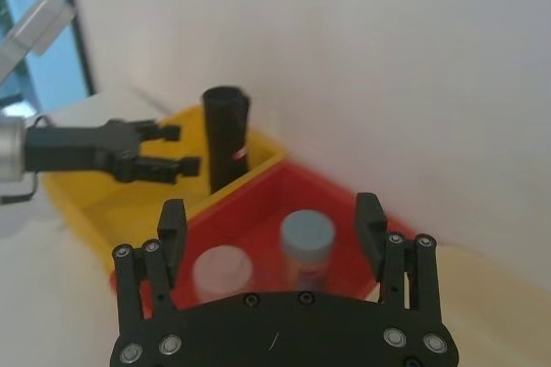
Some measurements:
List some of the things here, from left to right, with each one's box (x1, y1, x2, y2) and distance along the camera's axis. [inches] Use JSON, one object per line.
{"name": "yellow bin", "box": [43, 106, 284, 273], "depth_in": 19.7}
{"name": "white round container", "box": [192, 246, 253, 303], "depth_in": 13.3}
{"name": "black cylindrical bottle", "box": [203, 86, 250, 193], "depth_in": 16.4}
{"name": "bottle with grey lid", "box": [281, 210, 336, 290], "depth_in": 14.5}

